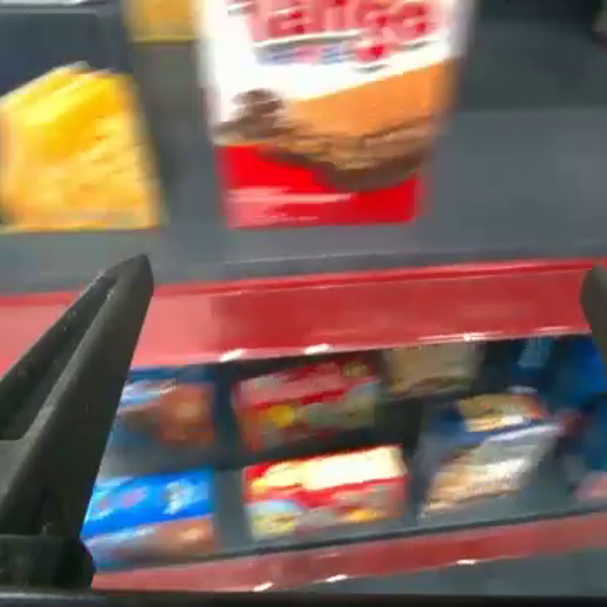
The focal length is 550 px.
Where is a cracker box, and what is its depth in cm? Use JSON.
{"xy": [331, 69], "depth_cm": 23.0}
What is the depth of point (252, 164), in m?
0.26
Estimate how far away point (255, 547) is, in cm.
56.0
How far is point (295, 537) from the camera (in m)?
0.57
